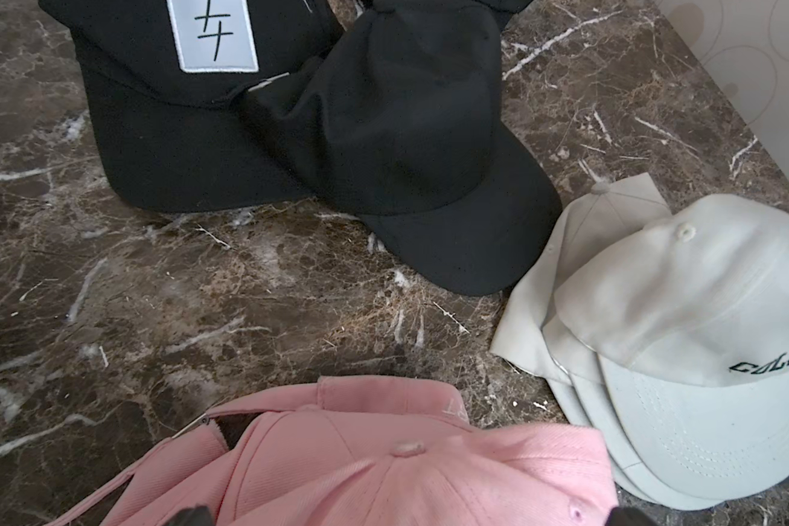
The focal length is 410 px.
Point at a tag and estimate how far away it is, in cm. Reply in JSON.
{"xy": [205, 6], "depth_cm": 26.2}
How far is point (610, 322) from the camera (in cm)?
25.9
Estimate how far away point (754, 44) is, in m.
0.537
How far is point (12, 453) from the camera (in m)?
0.211
